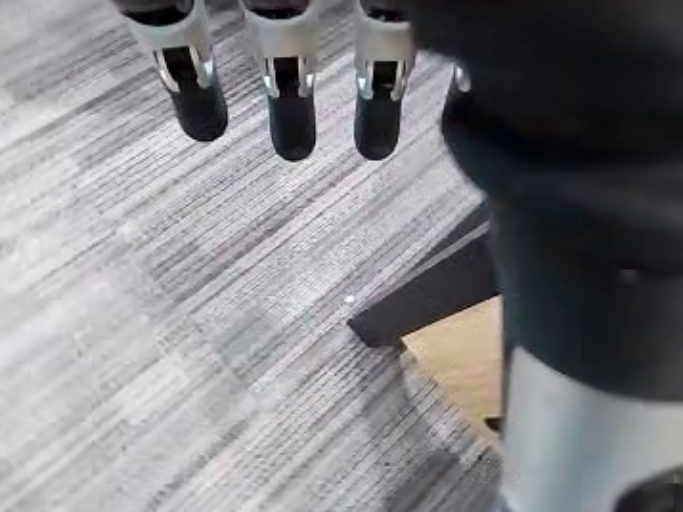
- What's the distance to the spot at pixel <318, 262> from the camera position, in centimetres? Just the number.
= 66.2
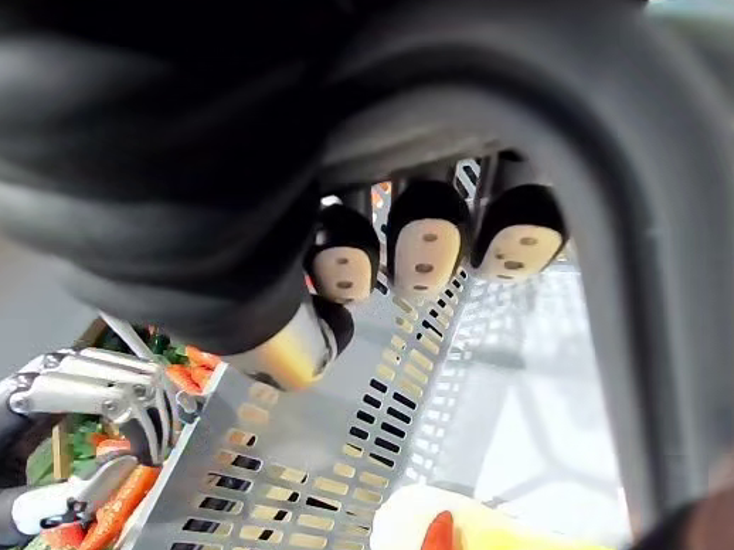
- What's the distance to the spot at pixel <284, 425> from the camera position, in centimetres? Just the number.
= 26.2
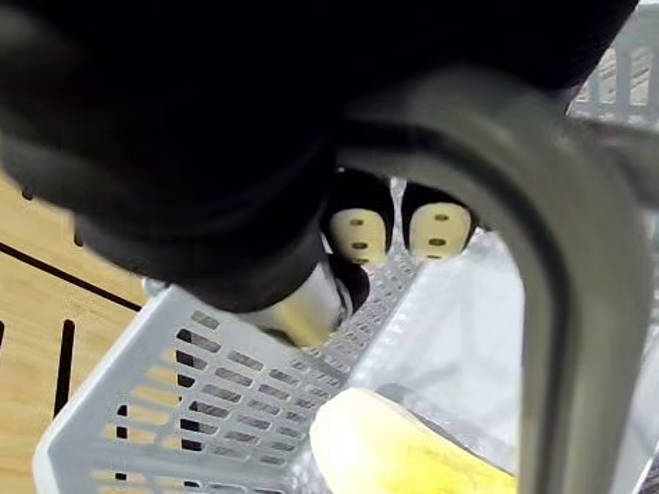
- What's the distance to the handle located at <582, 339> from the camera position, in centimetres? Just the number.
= 6.1
